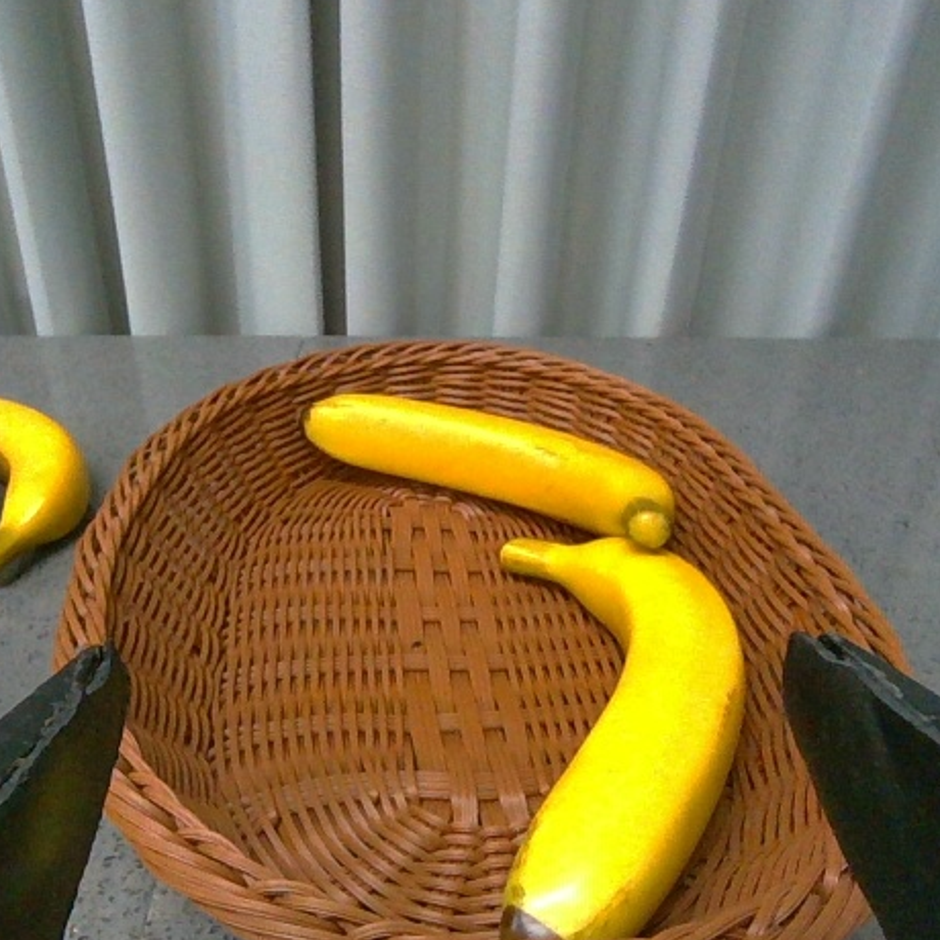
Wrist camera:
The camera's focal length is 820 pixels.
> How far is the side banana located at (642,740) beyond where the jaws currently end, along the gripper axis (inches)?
I'd say 3.5 inches.
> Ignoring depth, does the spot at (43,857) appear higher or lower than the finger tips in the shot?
The spot at (43,857) is lower in the shot.
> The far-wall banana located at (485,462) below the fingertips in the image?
No.
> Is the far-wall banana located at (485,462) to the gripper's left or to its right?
Right, no doubt.
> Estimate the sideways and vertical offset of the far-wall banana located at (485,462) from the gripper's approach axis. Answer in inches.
The sideways and vertical offset from the gripper's axis to the far-wall banana located at (485,462) is 1.9 inches to the right and 4.6 inches down.
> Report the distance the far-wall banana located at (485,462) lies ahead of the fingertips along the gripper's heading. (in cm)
The far-wall banana located at (485,462) is 25.8 centimetres ahead.
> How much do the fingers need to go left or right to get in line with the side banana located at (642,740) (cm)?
Estimate: 7.2 centimetres to the right.
